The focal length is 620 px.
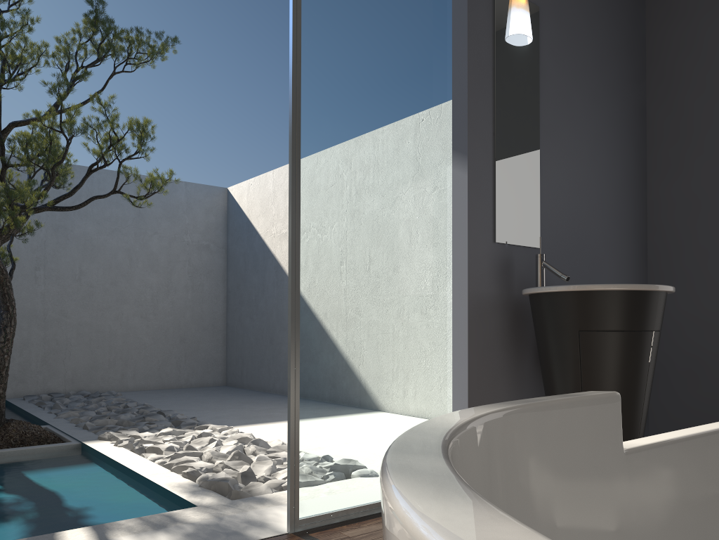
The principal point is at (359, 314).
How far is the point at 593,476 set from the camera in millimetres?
723

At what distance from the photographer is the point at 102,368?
762 cm

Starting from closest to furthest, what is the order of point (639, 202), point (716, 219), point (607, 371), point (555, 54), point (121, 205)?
point (607, 371) < point (555, 54) < point (716, 219) < point (639, 202) < point (121, 205)

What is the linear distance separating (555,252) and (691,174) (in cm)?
114

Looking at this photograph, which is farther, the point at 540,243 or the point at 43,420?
the point at 43,420

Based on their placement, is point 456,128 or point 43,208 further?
point 43,208

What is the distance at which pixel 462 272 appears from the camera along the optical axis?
115 inches

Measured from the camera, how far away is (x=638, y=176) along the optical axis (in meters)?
3.88

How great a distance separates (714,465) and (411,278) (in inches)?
77.8

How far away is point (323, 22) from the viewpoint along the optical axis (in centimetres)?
256

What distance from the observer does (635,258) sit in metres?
3.85

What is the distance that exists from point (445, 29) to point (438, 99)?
13.9 inches

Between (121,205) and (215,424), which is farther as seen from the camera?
(121,205)

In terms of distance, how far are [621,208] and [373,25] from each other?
76.3 inches

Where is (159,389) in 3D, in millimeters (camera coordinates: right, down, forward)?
(-2585, 963, 8007)

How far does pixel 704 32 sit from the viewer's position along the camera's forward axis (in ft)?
12.1

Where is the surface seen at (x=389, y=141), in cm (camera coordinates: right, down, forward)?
(13, -77, 277)

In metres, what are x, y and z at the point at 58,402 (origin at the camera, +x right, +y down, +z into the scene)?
(-2.94, 0.85, 6.06)

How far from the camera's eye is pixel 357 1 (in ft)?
8.75

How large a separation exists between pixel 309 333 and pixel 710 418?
257 cm

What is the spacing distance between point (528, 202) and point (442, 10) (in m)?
1.02

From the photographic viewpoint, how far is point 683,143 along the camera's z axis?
3.77 metres

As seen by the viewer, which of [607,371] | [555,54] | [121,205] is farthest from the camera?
[121,205]
